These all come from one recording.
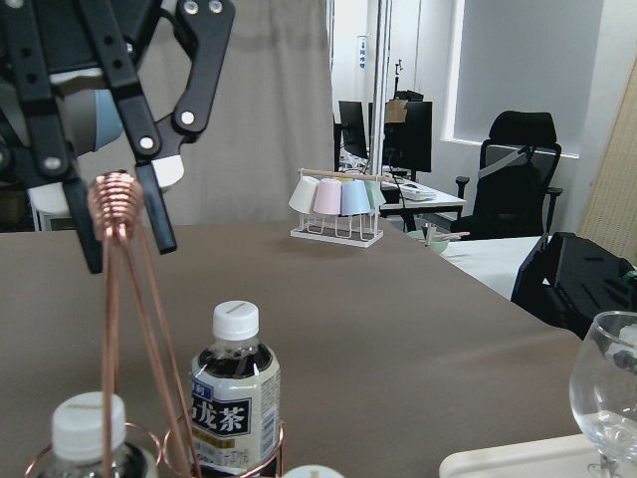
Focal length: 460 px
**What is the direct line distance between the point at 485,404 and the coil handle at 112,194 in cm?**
52.8

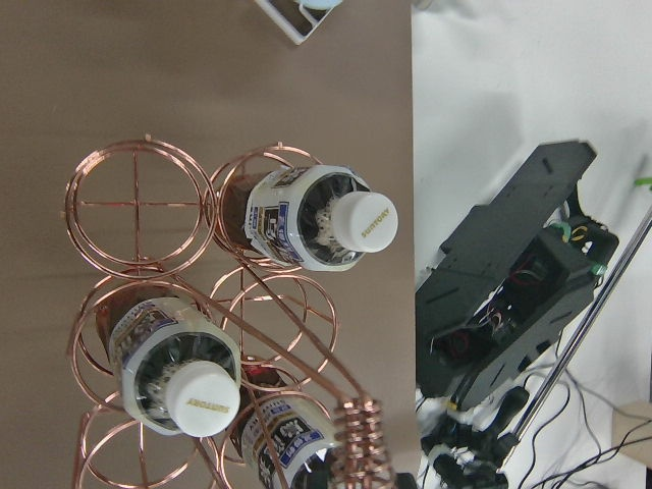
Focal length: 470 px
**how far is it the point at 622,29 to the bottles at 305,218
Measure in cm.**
97.5

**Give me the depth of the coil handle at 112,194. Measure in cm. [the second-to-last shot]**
17.3

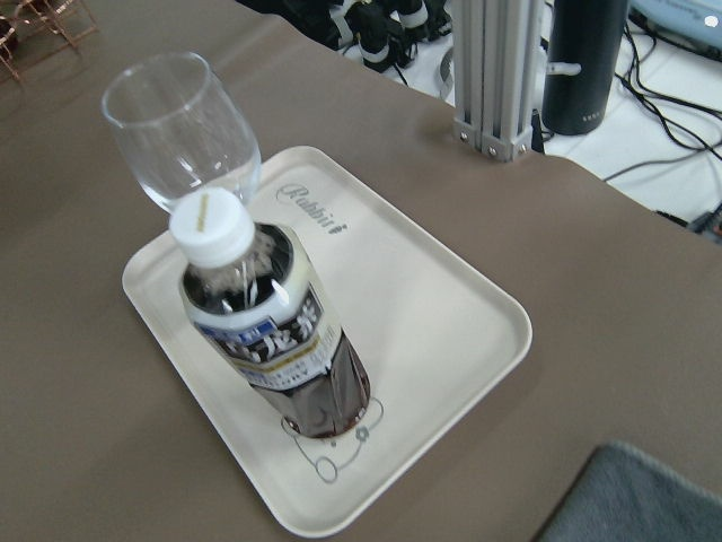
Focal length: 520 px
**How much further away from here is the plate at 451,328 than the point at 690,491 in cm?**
9.2

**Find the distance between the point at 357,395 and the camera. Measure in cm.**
34.5

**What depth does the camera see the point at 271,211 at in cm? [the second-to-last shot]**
32.9

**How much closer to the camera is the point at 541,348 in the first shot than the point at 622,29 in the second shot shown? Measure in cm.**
24.3

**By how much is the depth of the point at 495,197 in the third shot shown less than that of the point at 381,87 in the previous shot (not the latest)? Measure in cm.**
12.6

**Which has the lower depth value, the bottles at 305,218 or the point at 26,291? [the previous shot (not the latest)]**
bottles at 305,218

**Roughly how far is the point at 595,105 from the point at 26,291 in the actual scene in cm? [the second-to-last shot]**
97.9

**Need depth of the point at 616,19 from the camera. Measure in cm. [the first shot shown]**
269.3

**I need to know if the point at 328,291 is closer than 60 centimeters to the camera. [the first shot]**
no

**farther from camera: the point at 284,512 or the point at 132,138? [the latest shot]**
point at 284,512

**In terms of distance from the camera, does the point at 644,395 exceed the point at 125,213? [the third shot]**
no

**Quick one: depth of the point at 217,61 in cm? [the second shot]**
49.4

